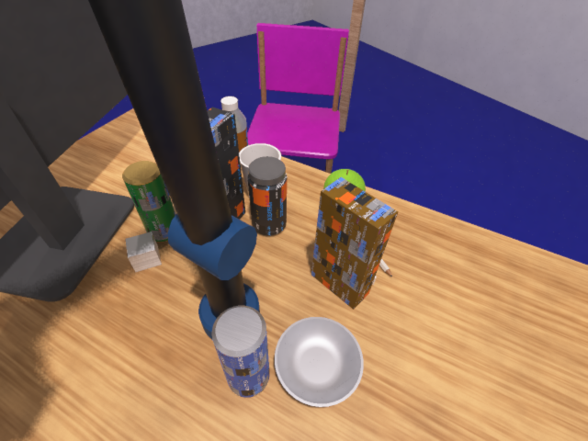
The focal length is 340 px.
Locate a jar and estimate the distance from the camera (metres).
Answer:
(267, 195), 0.511 metres

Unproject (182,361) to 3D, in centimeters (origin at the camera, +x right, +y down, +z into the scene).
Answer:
(-14.4, 18.2, 44.0)

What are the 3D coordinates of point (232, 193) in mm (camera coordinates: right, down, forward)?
(-99, -44, 553)

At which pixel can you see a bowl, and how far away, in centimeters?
(319, 361), 44.1 centimeters

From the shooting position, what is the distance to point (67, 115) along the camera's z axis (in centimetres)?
54.1

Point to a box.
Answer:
(350,240)

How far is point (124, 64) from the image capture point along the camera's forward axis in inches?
7.63

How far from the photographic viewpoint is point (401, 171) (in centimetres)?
220.9

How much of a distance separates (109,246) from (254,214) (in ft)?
0.807

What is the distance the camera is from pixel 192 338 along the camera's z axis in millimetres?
461

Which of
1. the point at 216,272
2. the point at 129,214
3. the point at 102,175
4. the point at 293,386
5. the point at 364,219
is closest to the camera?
the point at 216,272

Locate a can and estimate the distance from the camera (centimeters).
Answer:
[150,197], 49.6 centimeters

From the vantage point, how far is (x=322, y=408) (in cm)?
40.7

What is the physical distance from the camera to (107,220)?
1.933 feet

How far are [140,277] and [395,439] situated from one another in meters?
0.409

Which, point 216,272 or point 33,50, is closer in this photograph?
point 216,272

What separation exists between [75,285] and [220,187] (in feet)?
1.182

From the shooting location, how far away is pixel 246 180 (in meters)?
0.602

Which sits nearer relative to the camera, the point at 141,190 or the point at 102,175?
the point at 141,190

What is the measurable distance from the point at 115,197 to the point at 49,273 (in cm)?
17.0

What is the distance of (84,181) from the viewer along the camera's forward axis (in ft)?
2.197
